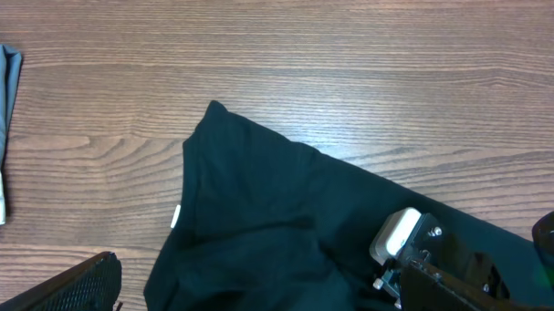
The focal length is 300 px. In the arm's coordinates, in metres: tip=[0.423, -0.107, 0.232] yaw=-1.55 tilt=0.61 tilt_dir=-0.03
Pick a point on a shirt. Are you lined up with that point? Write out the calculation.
Shirt: at (262, 229)
Spot straight below the gripper: (253, 228)
Offset right in the picture ≈ 0.010 m
Offset up in the picture ≈ 0.000 m
Picture right, in the arm's axes = (cos(yaw), sin(yaw)) = (cos(-1.55), sin(-1.55)) = (0.021, -1.000)
Picture up, in the arm's axes = (-sin(yaw), cos(yaw)) = (1.000, 0.021)
Move = offset right · picture right + offset up · picture up = 0.010 · (0.021, -1.000) + 0.000 · (1.000, 0.021) = (0.000, -0.010) m
Goal = tip + move = (0.423, -0.107) + (0.000, -0.010) = (0.423, -0.117) m
Length of the move = √(0.000² + (-0.010)²) = 0.010 m
Lined up (within 0.02 m)? 0.010 < 0.02, so yes
